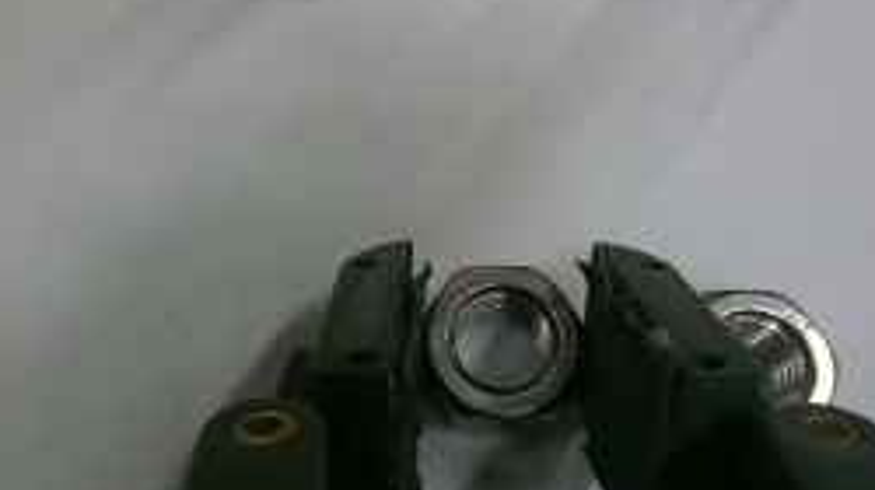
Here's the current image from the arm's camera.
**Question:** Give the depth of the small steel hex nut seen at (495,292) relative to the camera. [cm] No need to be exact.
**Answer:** Roughly 10 cm

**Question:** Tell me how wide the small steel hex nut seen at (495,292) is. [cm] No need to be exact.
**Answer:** Roughly 2 cm

